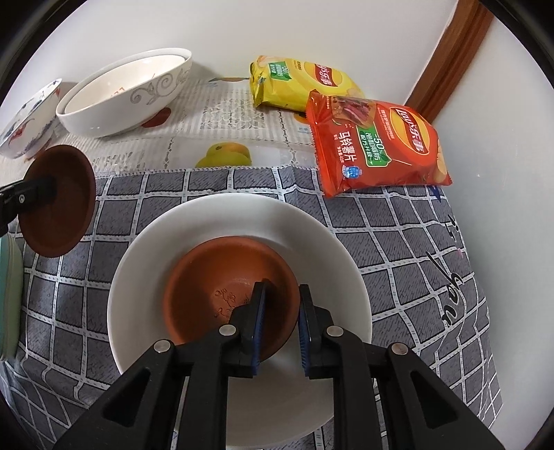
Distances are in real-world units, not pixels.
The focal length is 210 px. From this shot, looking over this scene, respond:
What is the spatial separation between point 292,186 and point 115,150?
0.642 feet

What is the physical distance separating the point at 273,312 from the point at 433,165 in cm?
23.4

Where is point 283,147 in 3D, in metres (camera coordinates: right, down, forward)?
(0.002, -0.090, 0.205)

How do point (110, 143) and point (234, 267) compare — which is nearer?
point (234, 267)

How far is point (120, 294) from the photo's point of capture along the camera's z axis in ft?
0.241

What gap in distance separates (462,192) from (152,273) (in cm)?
48.6

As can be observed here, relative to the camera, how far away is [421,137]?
187mm

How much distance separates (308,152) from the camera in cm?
21.0

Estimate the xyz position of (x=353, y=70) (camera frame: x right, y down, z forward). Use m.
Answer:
(0.136, -0.314, 0.299)

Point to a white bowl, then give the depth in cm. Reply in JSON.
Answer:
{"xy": [242, 215], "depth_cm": 11.1}

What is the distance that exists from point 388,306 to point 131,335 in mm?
176

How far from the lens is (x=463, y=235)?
0.310 meters

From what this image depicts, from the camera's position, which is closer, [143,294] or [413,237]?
[143,294]

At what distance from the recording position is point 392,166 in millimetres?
176

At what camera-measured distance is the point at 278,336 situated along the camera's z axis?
0.330 feet

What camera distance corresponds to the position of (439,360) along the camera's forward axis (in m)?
0.136

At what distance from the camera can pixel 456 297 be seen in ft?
0.504

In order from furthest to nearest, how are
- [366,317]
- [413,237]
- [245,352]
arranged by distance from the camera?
[413,237]
[366,317]
[245,352]
